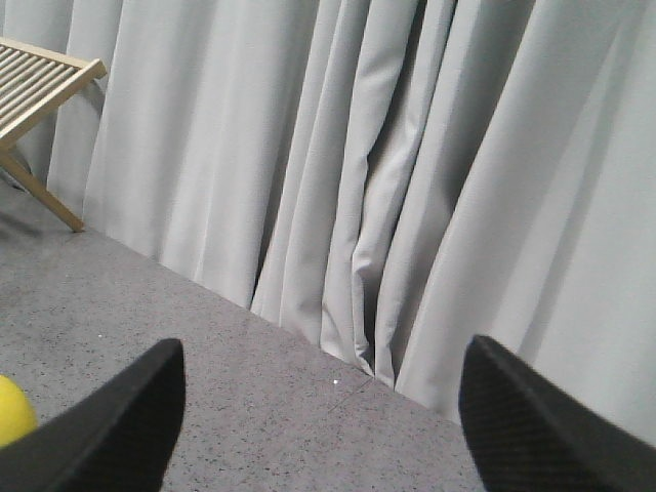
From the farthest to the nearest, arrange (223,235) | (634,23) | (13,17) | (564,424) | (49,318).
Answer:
(13,17) → (223,235) → (49,318) → (634,23) → (564,424)

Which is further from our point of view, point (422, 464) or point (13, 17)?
point (13, 17)

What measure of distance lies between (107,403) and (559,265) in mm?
518

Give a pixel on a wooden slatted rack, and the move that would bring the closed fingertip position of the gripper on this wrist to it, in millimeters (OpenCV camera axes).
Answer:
(36, 72), offset (-462, -286, 673)

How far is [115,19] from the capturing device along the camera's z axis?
77.7cm

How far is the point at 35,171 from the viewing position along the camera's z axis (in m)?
0.910

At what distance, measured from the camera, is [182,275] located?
758 millimetres

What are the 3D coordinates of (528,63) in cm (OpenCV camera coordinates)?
(18.3, -16.0, 47.1)

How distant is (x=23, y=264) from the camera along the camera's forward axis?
0.668 metres

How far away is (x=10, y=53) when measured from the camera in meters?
0.842

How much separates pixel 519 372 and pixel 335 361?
1.779 feet

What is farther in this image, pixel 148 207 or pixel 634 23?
pixel 148 207

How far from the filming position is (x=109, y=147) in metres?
0.790

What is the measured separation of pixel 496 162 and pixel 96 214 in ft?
2.118

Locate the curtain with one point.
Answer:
[359,154]

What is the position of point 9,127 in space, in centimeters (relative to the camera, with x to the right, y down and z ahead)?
(-43.8, -14.6, 68.9)

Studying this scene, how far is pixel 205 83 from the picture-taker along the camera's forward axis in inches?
28.71

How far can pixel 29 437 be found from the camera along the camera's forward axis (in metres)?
0.074

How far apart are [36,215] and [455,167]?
0.701 m
